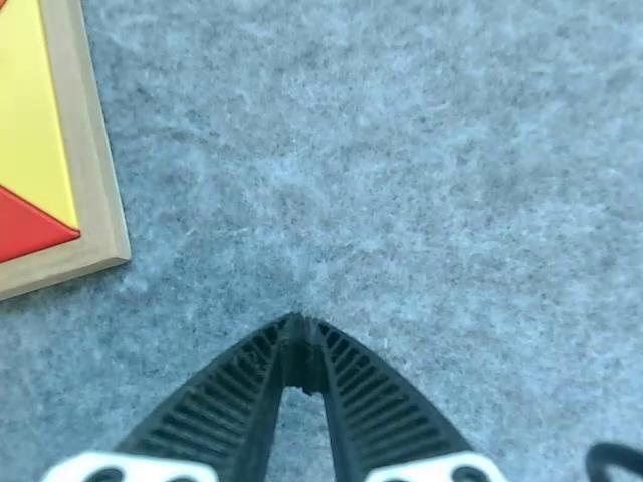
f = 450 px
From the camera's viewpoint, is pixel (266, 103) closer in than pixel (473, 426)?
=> No.
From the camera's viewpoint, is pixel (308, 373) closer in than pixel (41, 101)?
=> Yes.
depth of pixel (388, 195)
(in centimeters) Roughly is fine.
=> 14 cm.
